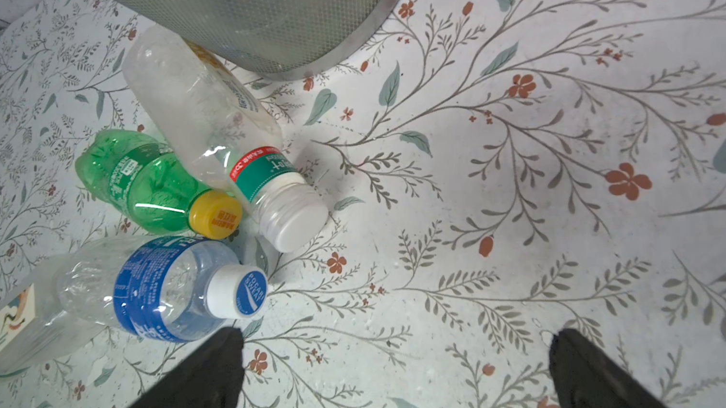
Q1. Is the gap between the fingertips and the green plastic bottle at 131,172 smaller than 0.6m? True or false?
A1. true

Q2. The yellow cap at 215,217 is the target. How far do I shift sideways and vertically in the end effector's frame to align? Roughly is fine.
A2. Move 0.13m left and 0.04m down.

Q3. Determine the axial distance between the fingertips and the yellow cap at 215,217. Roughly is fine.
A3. Looks like 0.12m.

